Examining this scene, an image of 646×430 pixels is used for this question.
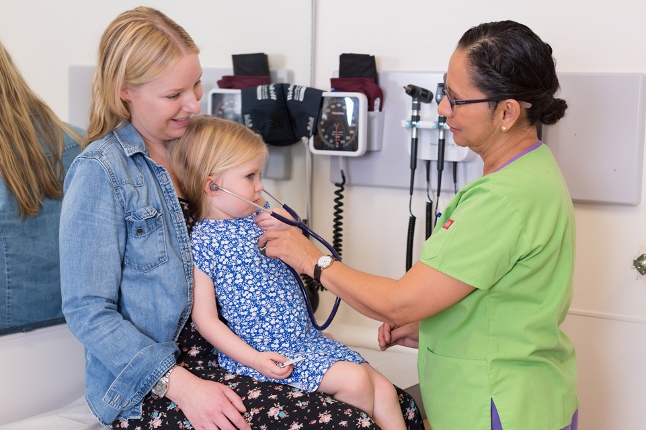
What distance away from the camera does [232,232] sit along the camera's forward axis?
1.38 m

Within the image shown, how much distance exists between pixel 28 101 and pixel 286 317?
0.78 m

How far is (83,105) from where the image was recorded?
1.53 meters

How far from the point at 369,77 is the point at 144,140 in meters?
0.82

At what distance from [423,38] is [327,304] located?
3.27 feet

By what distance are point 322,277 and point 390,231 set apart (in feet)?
2.61

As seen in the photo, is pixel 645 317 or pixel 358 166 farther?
pixel 358 166

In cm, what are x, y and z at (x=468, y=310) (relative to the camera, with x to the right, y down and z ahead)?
(29, 19, 117)

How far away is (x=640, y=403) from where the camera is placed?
1.75 metres

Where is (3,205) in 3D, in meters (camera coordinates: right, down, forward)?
(-0.71, -0.02, 1.31)

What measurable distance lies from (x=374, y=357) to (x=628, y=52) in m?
1.18

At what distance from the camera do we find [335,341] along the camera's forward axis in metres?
1.43

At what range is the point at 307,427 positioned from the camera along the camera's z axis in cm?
117

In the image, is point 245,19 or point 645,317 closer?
point 645,317

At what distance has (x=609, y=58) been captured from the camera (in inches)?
66.3

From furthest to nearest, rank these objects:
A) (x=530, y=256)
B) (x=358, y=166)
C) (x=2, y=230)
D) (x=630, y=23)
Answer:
(x=358, y=166) > (x=630, y=23) > (x=2, y=230) > (x=530, y=256)

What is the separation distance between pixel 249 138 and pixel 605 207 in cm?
107

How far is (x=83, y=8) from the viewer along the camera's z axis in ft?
4.92

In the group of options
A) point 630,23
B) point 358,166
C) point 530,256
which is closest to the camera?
point 530,256

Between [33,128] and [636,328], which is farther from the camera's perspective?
[636,328]

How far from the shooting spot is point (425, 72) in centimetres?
188

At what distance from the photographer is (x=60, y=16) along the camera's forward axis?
1.42 metres

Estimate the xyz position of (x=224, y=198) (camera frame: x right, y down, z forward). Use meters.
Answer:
(-0.23, -0.04, 1.40)
